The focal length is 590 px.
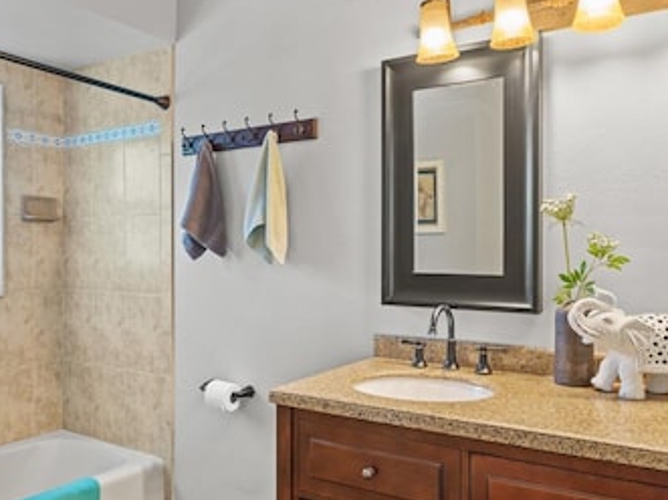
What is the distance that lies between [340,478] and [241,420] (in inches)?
39.2

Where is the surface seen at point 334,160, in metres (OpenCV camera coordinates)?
(0.01, -0.33, 2.22)

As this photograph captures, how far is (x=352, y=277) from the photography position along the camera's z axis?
217 centimetres

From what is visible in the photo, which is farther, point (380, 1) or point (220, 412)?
point (220, 412)

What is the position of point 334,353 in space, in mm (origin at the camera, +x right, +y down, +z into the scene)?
(5, 388, 2206)

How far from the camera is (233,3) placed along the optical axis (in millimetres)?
2498

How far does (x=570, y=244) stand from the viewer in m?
1.75

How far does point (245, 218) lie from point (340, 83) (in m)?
0.64

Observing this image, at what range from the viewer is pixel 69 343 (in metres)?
3.12

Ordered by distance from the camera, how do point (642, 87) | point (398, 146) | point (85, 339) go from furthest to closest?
point (85, 339) → point (398, 146) → point (642, 87)

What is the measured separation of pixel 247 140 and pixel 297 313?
0.73 m

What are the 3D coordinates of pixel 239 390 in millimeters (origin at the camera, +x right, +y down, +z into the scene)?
(-373, 561, 2380)

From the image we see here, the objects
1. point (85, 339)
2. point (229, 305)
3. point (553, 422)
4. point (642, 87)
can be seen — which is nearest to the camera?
point (553, 422)

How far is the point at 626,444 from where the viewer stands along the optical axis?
3.76 ft

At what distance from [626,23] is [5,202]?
9.04ft

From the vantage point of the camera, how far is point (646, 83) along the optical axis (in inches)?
64.6

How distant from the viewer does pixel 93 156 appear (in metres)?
3.03

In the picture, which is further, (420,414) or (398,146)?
(398,146)

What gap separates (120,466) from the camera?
2652 millimetres

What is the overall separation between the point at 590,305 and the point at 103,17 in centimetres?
209

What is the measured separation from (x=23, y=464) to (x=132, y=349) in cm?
74

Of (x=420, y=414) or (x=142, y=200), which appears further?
(x=142, y=200)

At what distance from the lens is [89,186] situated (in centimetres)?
305
